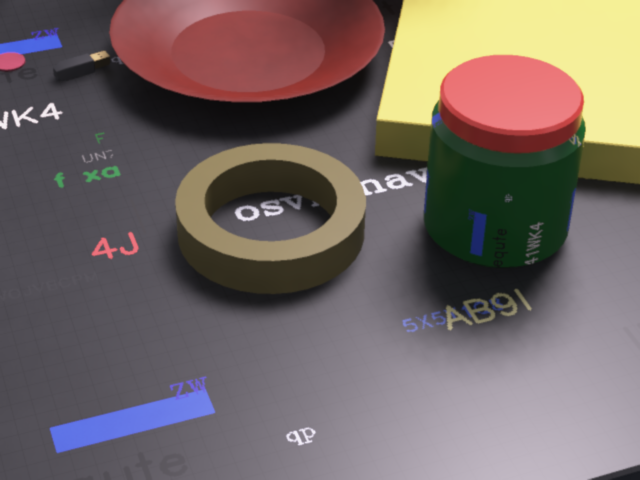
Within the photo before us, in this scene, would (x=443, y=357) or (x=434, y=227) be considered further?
(x=434, y=227)

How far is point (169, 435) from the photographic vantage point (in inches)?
26.48

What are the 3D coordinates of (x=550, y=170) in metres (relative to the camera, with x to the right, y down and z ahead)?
(0.123, -0.037, 0.728)

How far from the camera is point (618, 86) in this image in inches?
34.22

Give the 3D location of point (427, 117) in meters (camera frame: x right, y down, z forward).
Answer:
(0.066, -0.075, 0.839)

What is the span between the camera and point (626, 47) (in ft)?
2.971

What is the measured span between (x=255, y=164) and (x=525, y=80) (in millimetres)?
168

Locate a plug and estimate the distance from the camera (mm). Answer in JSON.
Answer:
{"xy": [80, 65], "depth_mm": 913}

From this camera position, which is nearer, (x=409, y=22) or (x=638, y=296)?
(x=638, y=296)

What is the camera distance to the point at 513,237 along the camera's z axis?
0.752 metres

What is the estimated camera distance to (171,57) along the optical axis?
932 mm

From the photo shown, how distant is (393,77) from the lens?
2.864 ft

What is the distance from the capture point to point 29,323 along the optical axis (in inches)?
28.85

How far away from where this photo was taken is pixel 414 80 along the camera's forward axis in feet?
2.857

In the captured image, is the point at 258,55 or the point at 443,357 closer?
the point at 443,357

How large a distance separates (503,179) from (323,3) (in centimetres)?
29.8

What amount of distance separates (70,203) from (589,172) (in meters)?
0.315

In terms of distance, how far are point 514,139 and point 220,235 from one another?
16.9cm
